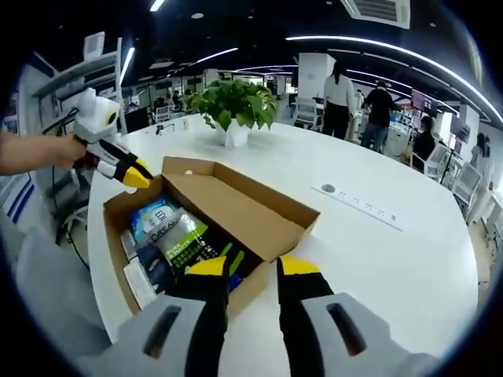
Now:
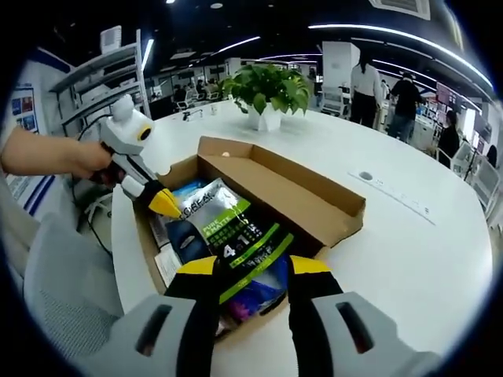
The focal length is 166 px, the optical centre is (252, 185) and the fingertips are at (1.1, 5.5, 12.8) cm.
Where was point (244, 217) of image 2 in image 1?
[202, 240]
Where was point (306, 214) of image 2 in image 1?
[255, 231]
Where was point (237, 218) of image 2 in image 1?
[196, 241]
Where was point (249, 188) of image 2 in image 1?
[206, 212]
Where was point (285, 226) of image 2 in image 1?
[237, 245]
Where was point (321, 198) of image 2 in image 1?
[277, 213]
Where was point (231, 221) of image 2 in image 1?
[191, 243]
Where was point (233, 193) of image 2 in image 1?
[193, 218]
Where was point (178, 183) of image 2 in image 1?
[145, 200]
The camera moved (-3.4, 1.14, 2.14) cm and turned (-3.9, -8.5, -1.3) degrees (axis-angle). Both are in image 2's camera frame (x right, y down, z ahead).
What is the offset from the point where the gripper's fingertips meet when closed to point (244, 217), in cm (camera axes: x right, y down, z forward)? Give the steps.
Match in image 1: (202, 240)
Lens distortion: too large to triangulate
Estimated depth ≈ 20.0 cm
Right of the camera = (x - centre x) · depth / focal length = (244 - 252) · 20.0 / 166 = -1.0 cm
Down from the camera = (y - centre y) · depth / focal length = (217 - 185) · 20.0 / 166 = 3.9 cm
From the fingertips = (right, down, depth) - fingertips = (-1.0, 3.9, 20.0) - (1.1, 5.5, 12.8) = (-2.1, -1.6, 7.2) cm
Between the fingers? no
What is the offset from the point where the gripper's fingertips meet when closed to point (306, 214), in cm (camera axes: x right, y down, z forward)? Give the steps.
Match in image 1: (255, 231)
Lens distortion: too large to triangulate
Estimated depth ≈ 20.3 cm
Right of the camera ≈ 7.1 cm
Down from the camera ≈ 3.7 cm
From the fingertips = (right, down, depth) - fingertips = (7.1, 3.7, 20.3) - (1.1, 5.5, 12.8) = (6.0, -1.8, 7.5) cm
Between the fingers? no
